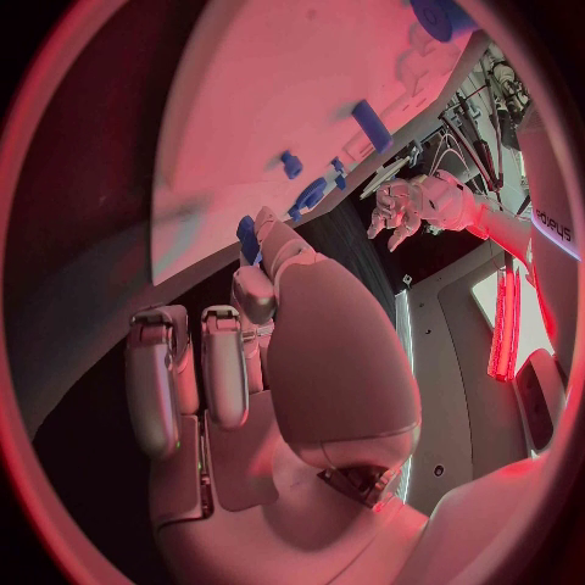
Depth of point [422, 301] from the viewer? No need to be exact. Around 2049 mm.
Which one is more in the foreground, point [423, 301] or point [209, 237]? Point [209, 237].
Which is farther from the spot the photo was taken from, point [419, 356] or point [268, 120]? Point [419, 356].
